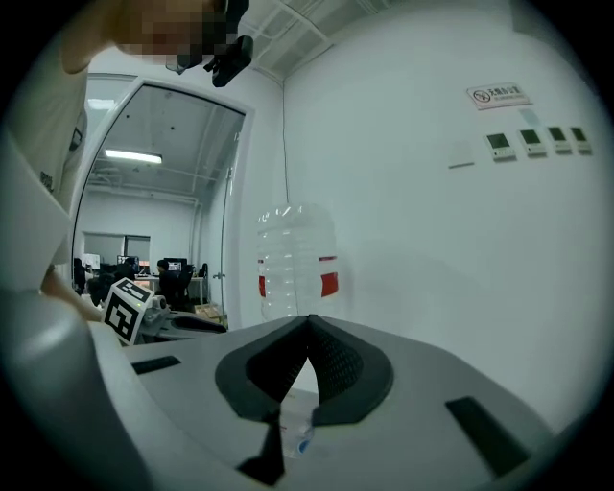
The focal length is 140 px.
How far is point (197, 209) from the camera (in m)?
3.427
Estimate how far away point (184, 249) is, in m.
3.154
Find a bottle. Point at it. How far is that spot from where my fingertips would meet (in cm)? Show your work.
Where the fingertips would meet: pixel (298, 313), depth ≈ 10.7 cm
Bottle: pixel (295, 258), depth ≈ 34.1 cm
Ahead = object depth - fingertip depth = 34.1 - 10.7 = 23.4 cm
Right of the fingertips ≈ -2.0 cm
Down from the fingertips ≈ -2.1 cm
Total distance = √(ahead² + right² + down²) = √(23.4² + (-2.0)² + (-2.1)²) = 23.6 cm
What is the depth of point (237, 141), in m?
0.883
